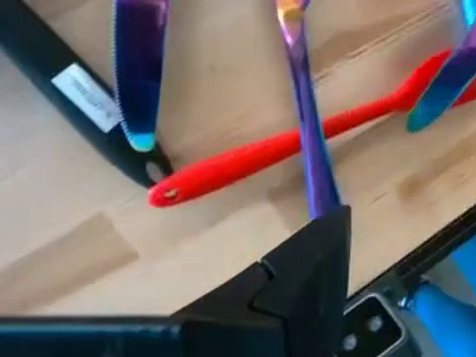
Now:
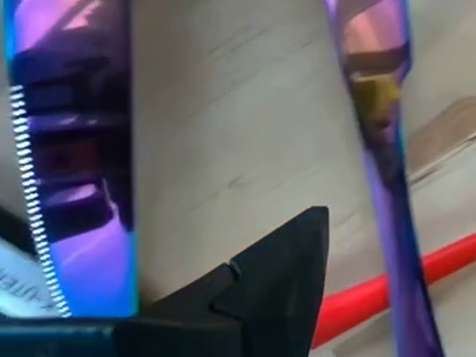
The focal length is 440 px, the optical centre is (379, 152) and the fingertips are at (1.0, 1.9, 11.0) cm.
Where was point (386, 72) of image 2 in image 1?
[295, 3]
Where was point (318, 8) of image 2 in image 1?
out of view
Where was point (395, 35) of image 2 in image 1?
out of view
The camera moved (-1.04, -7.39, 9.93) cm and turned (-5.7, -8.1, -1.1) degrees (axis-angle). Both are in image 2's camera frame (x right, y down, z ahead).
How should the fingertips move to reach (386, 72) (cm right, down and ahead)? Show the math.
Same point in image 1: (295, 3)
Lens distortion: small
Corrected for the turn = (295, 3) rotated by (5.7, 8.1, 1.1) degrees = (360, -46)
Shift in y = -46 - 72 = -118 px
Pixels from centre = -46 - 152 = -198 px
Depth = (focal length · move down - pixels from centre · move ahead) / shift = (440 · (-7.39) - (-198) · 9.93) / (-118) = (-3251.6 - (-1966.14)) / (-118) = -1285.46 / (-118) = 10.9 cm
Right of the camera = (x - centre x) · depth / focal length = (386 - 379) · 10.9 / 440 = 0.2 cm
Down from the camera = (y - centre y) · depth / focal length = (72 - 152) · 10.9 / 440 = -2.0 cm
From the fingertips = (right, down, depth) - fingertips = (0.2, -2.0, 10.9) - (1.0, 1.9, 11.0) = (-0.8, -3.9, -0.1) cm
Between the fingers? no
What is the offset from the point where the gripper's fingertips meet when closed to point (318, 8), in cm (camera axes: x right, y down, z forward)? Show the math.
Same point in image 1: out of view, so can't triangulate
Depth ≈ 11.4 cm
Right of the camera = (x - centre x) · depth / focal length = (318 - 379) · 11.4 / 440 = -1.6 cm
Down from the camera = (y - centre y) · depth / focal length = (8 - 152) · 11.4 / 440 = -3.7 cm
From the fingertips = (right, down, depth) - fingertips = (-1.6, -3.7, 11.4) - (1.0, 1.9, 11.0) = (-2.6, -5.6, 0.4) cm
Between the fingers? no
